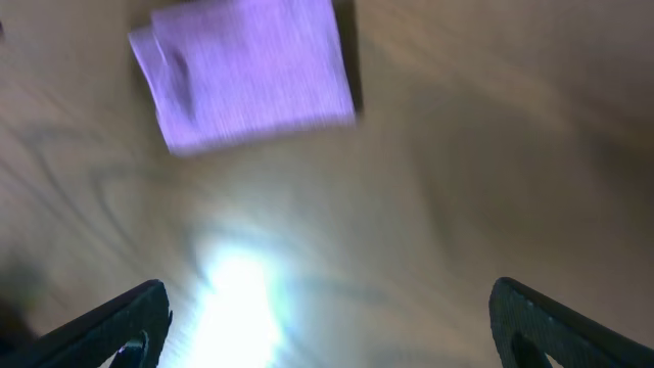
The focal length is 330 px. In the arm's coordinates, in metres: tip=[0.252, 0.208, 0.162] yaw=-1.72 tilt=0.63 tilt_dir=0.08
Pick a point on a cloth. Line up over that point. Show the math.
Cloth: at (239, 57)
Spot straight below the gripper: (359, 265)
Error right in the image ~ -0.089 m
Error up in the image ~ 0.159 m
Image right, in the arm's axes = (cos(yaw), sin(yaw)) = (cos(-1.72), sin(-1.72)) = (-0.149, -0.989)
Image up, in the arm's axes = (-sin(yaw), cos(yaw)) = (0.989, -0.149)
Move = error right * image right + error up * image up = -0.089 * (-0.149, -0.989) + 0.159 * (0.989, -0.149) = (0.171, 0.064) m
New position = tip + move = (0.252, 0.208) + (0.171, 0.064) = (0.423, 0.272) m
Length of the move = sqrt(0.171**2 + 0.064**2) = 0.183 m
Lined up to begin with (within 0.02 m)? 0.183 >= 0.02, so no
